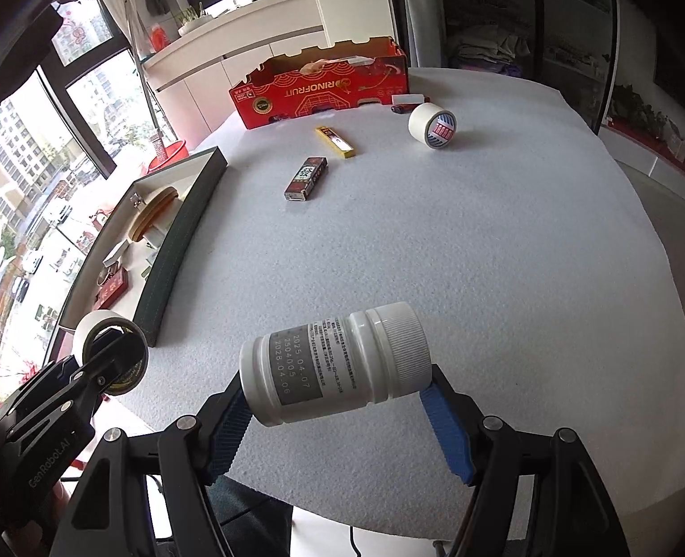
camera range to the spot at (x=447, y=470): 13.0 cm.
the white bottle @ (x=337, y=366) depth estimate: 9.2 cm.
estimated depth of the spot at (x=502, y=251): 20.4 cm.
